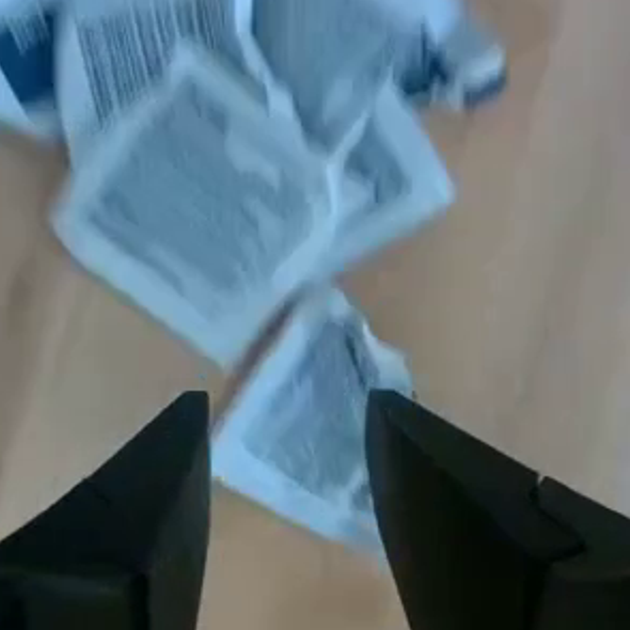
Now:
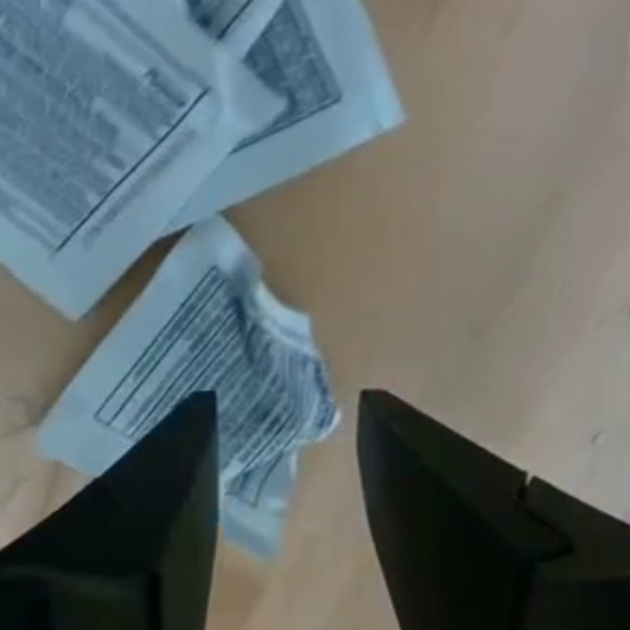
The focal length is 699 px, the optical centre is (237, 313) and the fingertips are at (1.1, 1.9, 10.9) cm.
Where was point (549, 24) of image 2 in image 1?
[553, 126]
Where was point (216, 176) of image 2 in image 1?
[329, 250]
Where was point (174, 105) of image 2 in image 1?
[298, 203]
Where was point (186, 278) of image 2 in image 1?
[309, 332]
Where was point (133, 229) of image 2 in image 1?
[269, 294]
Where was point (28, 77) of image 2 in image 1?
[200, 191]
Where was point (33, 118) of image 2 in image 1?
[202, 219]
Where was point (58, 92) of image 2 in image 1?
[220, 200]
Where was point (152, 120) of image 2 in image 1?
[283, 215]
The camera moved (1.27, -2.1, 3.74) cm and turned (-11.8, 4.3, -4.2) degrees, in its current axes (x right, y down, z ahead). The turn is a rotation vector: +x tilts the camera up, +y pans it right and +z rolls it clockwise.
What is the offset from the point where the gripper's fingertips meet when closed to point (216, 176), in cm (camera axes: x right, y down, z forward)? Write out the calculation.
Match in image 1: (329, 250)
Lens distortion: small
With the camera's turn undone = (329, 250) rotated by (11.8, -4.3, 4.2) degrees = (288, 106)
Parallax in x = 288 - 216 = 72 px
Pixels from centre = 288 - 237 = 51 px
Depth = (focal length · move right - pixels from centre · move ahead) / parallax = (699 · 1.27 - 51 · 3.74) / 72 = (887.73 - 190.74) / 72 = 696.99 / 72 = 9.7 cm
Right of the camera = (x - centre x) · depth / focal length = (216 - 237) · 9.7 / 699 = -0.3 cm
Down from the camera = (y - centre y) · depth / focal length = (176 - 313) · 9.7 / 699 = -1.9 cm
Offset = (right, down, depth) - fingertips = (-0.3, -1.9, 9.7) - (1.1, 1.9, 10.9) = (-1.4, -3.8, -1.2) cm
Between the fingers? no
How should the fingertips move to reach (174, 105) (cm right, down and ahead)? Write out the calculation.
Match in image 1: (298, 203)
Lens distortion: small
With the camera's turn undone = (298, 203) rotated by (11.8, -4.3, 4.2) degrees = (261, 52)
Parallax in x = 261 - 174 = 87 px
Pixels from centre = 261 - 237 = 24 px
Depth = (focal length · move right - pixels from centre · move ahead) / parallax = (699 · 1.27 - 24 · 3.74) / 87 = (887.73 - 89.76) / 87 = 797.97 / 87 = 9.2 cm
Right of the camera = (x - centre x) · depth / focal length = (174 - 237) · 9.2 / 699 = -0.8 cm
Down from the camera = (y - centre y) · depth / focal length = (105 - 313) · 9.2 / 699 = -2.7 cm
Offset = (right, down, depth) - fingertips = (-0.8, -2.7, 9.2) - (1.1, 1.9, 10.9) = (-1.9, -4.6, -1.7) cm
Between the fingers? no
